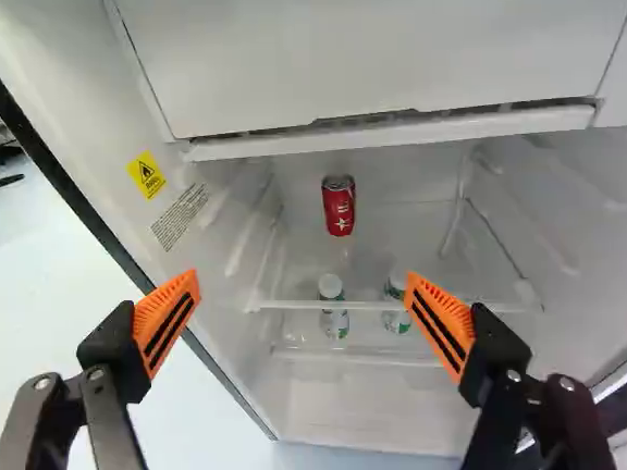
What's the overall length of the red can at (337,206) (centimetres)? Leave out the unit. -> 10.7
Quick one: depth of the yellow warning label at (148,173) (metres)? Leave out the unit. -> 0.218
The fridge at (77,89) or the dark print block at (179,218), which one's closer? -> fridge
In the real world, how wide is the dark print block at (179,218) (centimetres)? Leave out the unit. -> 2.8
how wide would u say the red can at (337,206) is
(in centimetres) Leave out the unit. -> 5.2
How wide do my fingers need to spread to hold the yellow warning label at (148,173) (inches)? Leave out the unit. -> 0.9
